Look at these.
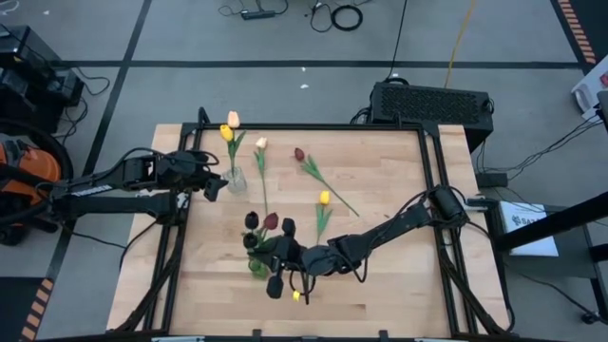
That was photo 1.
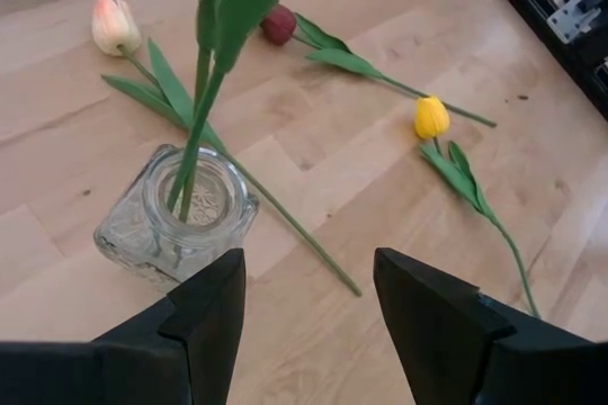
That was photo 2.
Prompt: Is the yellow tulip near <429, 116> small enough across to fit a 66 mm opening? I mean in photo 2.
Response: Yes

